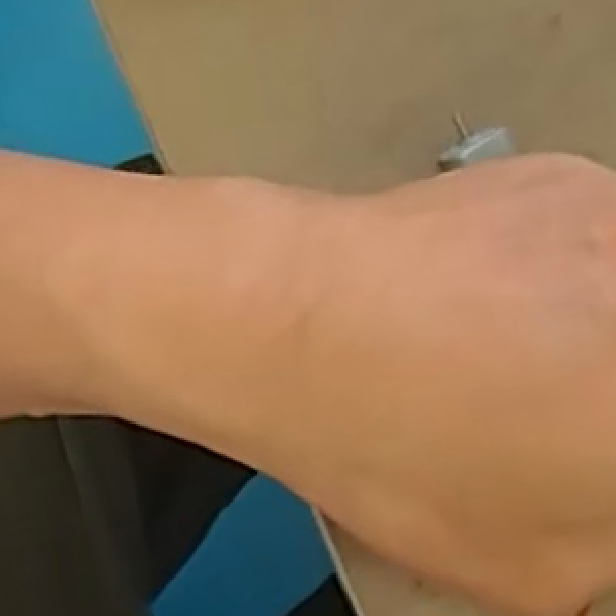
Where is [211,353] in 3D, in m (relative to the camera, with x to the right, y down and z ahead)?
(-0.018, 0.009, 0.224)

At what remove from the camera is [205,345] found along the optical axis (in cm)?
22.5

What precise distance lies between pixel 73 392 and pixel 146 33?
0.393ft

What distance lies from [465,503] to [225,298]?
60 millimetres

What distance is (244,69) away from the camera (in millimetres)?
315

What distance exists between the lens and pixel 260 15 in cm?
31.7

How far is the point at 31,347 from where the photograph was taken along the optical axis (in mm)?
235

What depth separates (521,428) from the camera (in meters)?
0.218

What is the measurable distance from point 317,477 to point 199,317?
0.129ft

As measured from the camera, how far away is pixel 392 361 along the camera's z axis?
0.728 ft

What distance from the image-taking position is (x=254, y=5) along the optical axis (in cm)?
31.7

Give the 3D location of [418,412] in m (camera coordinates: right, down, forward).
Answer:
(0.021, 0.020, 0.222)

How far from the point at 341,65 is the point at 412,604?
0.461 feet

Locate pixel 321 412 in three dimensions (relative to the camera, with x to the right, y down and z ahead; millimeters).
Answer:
(3, 20, 224)

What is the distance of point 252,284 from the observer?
226 mm

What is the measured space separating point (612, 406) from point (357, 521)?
2.19 inches

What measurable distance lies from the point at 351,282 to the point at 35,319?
6.3 cm

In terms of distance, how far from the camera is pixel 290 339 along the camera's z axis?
0.223 meters
